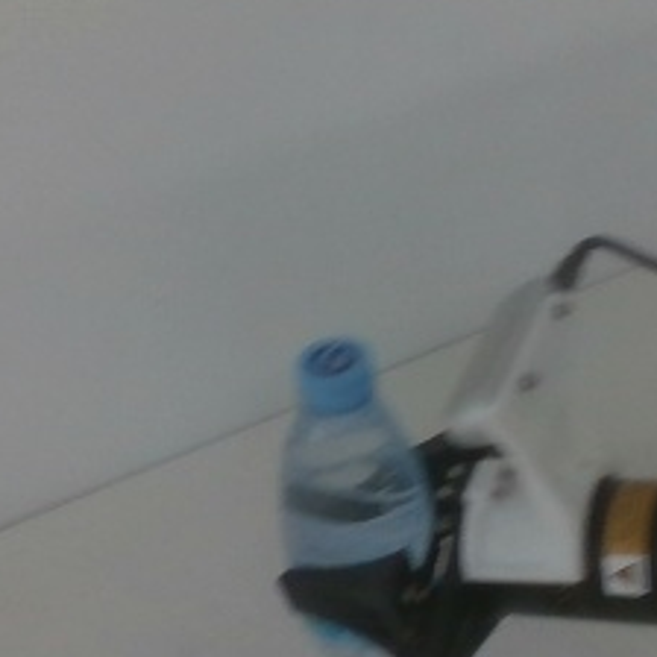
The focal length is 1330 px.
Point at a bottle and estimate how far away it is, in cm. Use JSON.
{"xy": [359, 497], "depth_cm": 50.9}
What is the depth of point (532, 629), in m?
0.65
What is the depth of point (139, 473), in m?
0.77
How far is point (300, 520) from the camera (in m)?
0.53
